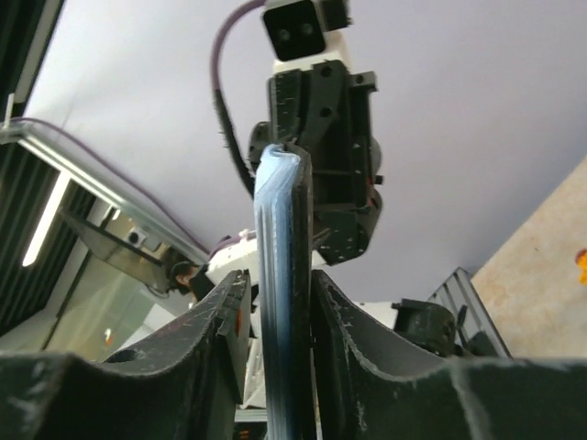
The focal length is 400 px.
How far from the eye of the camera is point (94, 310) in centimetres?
409.3

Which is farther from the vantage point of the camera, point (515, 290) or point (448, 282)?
point (448, 282)

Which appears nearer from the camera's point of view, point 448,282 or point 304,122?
point 304,122

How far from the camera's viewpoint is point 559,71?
0.643m

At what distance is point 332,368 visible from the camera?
0.277ft

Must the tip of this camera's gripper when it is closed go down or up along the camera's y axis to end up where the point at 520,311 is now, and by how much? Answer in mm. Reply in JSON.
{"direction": "down", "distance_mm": 104}

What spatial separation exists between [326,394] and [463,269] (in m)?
0.747

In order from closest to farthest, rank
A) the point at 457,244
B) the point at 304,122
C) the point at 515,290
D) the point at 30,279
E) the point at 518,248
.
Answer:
the point at 304,122 → the point at 515,290 → the point at 518,248 → the point at 457,244 → the point at 30,279

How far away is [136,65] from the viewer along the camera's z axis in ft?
2.510

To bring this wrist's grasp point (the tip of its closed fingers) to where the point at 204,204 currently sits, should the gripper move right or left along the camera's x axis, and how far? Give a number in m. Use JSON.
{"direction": "left", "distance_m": 0.181}

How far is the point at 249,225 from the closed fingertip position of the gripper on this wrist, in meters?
0.680

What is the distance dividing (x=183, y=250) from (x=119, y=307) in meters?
3.621

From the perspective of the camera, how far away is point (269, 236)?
98mm

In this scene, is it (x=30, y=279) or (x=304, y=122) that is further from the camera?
(x=30, y=279)

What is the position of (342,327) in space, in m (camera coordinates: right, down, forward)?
(0.011, 0.024, 0.090)

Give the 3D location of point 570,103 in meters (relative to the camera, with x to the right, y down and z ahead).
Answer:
(0.455, -0.192, 0.653)

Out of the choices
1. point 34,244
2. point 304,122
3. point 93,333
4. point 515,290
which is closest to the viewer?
point 304,122

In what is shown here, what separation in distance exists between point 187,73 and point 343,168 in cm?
59.5

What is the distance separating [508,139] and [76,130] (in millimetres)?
845

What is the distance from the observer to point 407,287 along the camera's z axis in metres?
0.802

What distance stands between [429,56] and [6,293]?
13.318 feet

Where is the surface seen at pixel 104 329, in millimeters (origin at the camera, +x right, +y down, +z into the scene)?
(-1994, 1154, 4114)

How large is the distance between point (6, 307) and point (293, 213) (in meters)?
4.462

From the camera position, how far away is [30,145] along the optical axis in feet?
2.659

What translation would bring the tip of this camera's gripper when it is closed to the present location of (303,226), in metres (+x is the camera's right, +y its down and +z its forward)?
(0.008, -0.020, -0.050)

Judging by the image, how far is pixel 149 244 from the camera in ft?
2.802

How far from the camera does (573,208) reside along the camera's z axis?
574 millimetres
